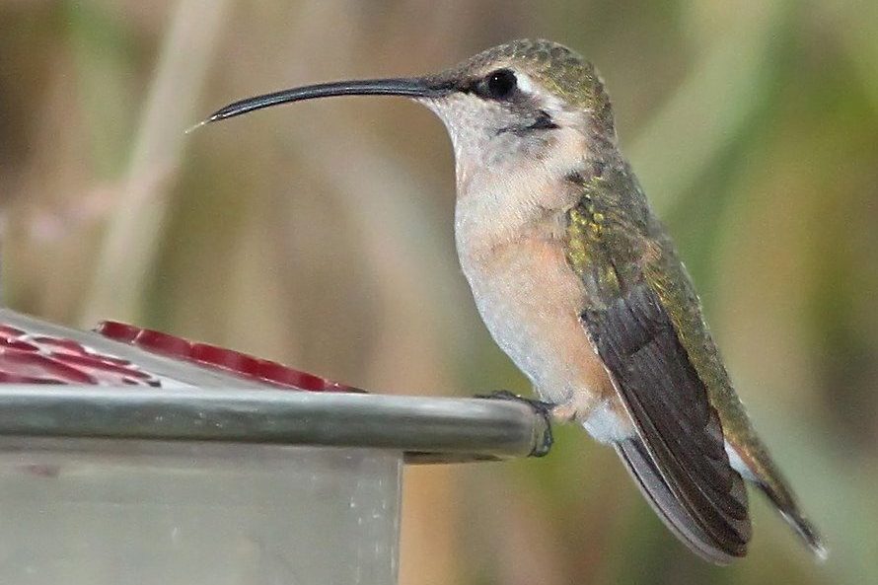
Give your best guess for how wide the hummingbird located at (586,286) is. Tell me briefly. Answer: The hummingbird located at (586,286) has a width of 2.2 cm.
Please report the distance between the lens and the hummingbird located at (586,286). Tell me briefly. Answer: In this image, the depth of the hummingbird located at (586,286) is roughly 22.2 cm.
